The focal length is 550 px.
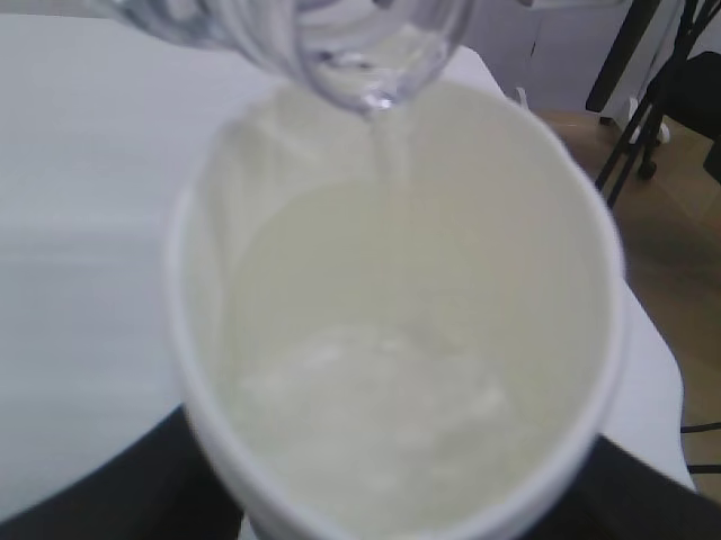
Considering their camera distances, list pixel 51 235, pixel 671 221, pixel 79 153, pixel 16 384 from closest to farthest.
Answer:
pixel 16 384 → pixel 51 235 → pixel 79 153 → pixel 671 221

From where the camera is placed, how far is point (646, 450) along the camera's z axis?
0.649 ft

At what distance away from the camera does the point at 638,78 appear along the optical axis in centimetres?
151.3

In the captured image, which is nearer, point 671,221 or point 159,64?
point 159,64

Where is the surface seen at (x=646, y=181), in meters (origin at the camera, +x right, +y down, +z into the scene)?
(0.774, -0.190, 1.516)

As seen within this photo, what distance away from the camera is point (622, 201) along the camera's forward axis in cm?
143.1

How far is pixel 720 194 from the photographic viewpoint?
1.498m

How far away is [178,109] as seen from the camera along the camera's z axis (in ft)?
1.174

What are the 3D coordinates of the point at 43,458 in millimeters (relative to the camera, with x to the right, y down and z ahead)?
(-99, 65, 175)

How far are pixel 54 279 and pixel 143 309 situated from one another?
0.140 feet

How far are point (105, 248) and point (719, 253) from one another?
141.3 cm

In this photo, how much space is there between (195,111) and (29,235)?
14.0 centimetres

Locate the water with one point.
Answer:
(372, 406)

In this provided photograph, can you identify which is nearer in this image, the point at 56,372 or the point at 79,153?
the point at 56,372

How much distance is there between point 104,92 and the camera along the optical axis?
36.4 centimetres

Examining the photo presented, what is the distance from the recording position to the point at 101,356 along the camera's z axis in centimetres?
20.7

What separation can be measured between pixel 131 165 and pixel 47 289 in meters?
0.097

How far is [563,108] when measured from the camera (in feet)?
5.207
